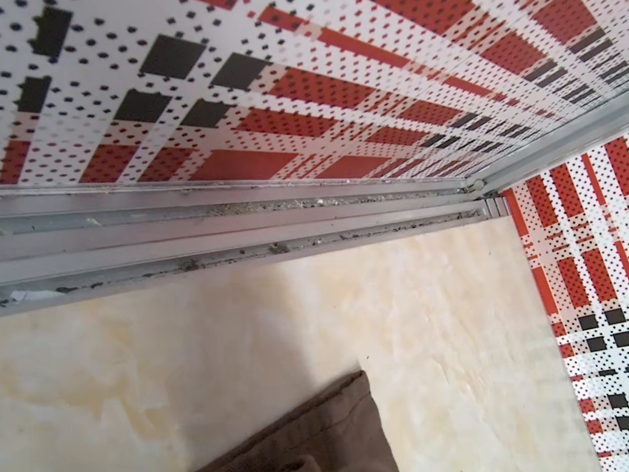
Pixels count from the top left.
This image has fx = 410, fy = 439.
[request] In three-dimensional space, how far apart are the surface at [452, 151] and the surface at [16, 309] in cm? Roughly is fine.
[reply] About 39 cm
[request] Could you estimate how far the surface at [342, 357] is from the camera in cm? Roughly is fine.
[reply] About 26 cm
[request] Distance from camera to the surface at [267, 87]: does it exceed 40 cm? True or false?
[reply] False
[request] camera to the surface at [16, 309] distance pls
In cm, please. Roughly is fine.
[reply] About 17 cm
[request] Can you see whether the surface at [513, 462] or the surface at [452, 151] is farther from the camera?
[reply] The surface at [452, 151]
[request] What is the depth value of the surface at [122, 170] in cm? Roughly is fine.
[reply] About 25 cm
